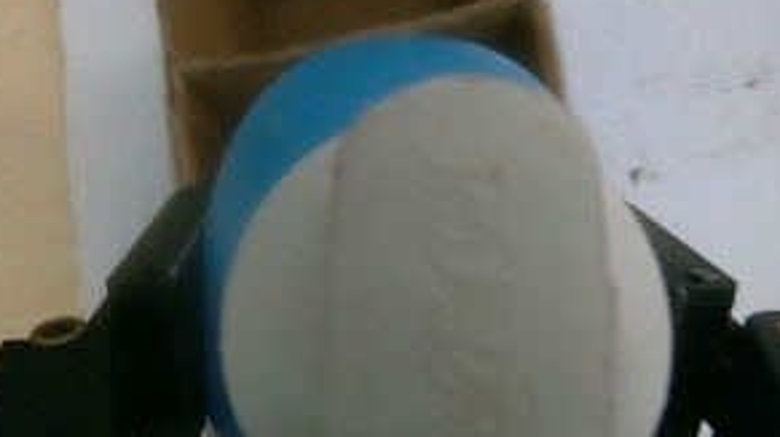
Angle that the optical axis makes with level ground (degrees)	85°
